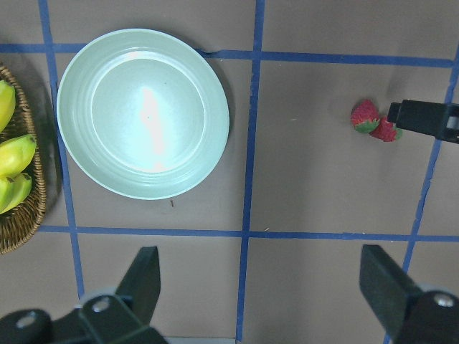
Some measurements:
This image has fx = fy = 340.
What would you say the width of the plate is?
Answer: about 194 mm
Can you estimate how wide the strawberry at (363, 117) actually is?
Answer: about 34 mm
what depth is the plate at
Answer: about 403 mm
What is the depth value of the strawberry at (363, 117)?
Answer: about 389 mm
